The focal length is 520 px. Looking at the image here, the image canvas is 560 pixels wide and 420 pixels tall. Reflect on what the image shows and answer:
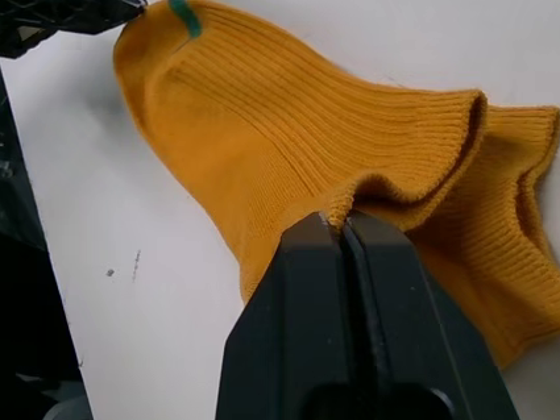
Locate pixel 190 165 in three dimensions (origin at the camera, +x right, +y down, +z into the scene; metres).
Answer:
(-0.038, -0.019, 0.220)

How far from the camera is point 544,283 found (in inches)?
4.66

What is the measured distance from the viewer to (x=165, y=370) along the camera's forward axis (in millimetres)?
191

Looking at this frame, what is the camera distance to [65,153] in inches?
12.70

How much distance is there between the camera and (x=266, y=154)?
0.628 ft

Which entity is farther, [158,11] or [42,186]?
[42,186]

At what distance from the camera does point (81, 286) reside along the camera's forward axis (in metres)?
0.246

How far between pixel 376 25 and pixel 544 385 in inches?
5.84

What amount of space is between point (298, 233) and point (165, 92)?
17.4 cm

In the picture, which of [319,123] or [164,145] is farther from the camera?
[164,145]

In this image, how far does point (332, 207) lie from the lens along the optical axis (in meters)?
0.101

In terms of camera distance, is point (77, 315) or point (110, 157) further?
point (110, 157)

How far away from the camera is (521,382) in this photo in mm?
120

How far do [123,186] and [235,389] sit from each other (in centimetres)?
21.8

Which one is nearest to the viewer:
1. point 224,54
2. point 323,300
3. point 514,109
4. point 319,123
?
point 323,300

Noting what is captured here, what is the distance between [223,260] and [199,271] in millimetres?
12

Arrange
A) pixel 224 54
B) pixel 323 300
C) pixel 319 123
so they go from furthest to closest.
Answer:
pixel 224 54 → pixel 319 123 → pixel 323 300

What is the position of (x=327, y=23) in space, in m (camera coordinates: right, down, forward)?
(0.021, -0.084, 0.228)

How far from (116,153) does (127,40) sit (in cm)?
6.6

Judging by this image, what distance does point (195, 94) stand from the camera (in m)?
0.226

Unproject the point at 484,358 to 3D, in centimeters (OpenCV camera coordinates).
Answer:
(2.5, 1.8, 6.4)

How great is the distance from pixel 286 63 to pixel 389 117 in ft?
0.209

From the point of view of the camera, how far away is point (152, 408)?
0.611 feet
